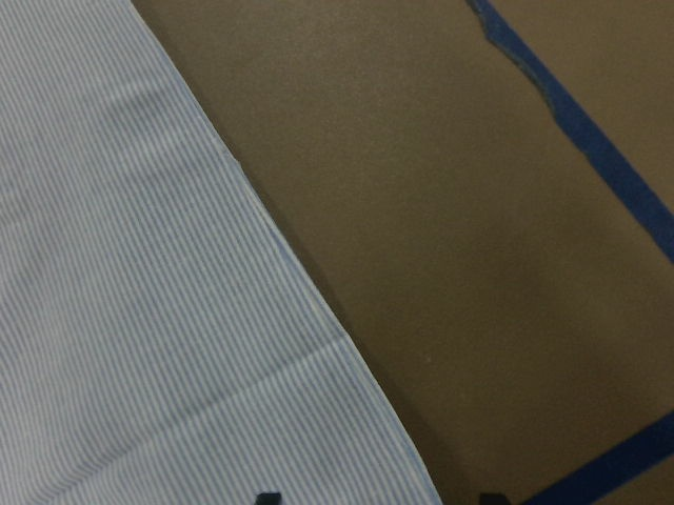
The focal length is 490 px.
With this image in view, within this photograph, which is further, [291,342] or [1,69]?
[1,69]

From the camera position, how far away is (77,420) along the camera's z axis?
0.572ft

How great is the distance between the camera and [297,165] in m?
0.18

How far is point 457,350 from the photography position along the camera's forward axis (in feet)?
0.52

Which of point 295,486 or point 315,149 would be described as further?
point 315,149

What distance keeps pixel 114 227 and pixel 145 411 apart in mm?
70

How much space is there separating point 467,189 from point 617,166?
0.05 metres

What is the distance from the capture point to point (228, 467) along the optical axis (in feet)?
0.54

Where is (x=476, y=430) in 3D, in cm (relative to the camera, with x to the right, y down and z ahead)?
(4.3, 5.6, 15.3)

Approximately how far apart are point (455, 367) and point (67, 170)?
0.555ft

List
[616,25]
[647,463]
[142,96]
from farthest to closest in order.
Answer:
1. [142,96]
2. [616,25]
3. [647,463]

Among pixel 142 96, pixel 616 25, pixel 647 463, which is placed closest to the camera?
pixel 647 463

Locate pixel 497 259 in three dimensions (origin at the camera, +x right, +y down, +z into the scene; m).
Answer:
(0.053, 0.003, 0.162)

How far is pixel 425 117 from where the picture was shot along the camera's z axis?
17.6 centimetres

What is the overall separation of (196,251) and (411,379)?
9.0cm

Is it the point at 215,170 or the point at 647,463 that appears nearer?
the point at 647,463

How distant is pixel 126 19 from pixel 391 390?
0.19 m

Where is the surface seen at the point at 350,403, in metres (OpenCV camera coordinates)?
(0.004, 0.050, 0.159)

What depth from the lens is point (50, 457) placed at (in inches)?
6.84

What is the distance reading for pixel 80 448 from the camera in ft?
0.56

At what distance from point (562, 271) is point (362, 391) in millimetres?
76

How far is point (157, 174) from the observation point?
0.624ft

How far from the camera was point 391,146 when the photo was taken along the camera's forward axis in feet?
0.58
